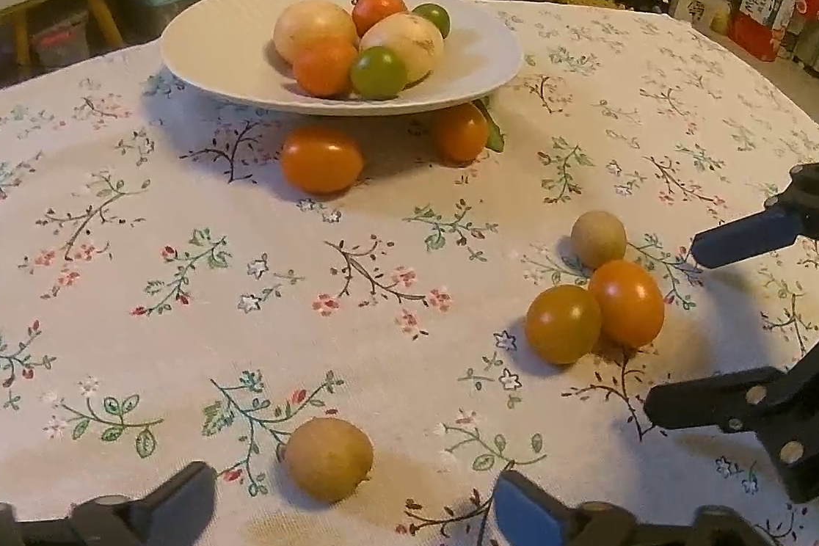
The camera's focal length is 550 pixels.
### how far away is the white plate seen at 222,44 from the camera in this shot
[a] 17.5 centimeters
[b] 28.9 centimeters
b

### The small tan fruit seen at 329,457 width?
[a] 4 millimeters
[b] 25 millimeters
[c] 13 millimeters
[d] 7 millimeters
b

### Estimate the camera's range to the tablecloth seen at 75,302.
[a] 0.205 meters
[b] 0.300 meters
a

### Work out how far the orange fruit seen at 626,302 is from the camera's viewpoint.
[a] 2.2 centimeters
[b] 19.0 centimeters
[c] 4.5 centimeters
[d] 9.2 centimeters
b

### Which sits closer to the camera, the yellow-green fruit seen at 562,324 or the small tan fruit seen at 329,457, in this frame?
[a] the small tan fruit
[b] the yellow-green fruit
a

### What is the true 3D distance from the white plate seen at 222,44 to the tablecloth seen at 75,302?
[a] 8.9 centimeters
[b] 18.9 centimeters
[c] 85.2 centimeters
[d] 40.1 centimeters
b

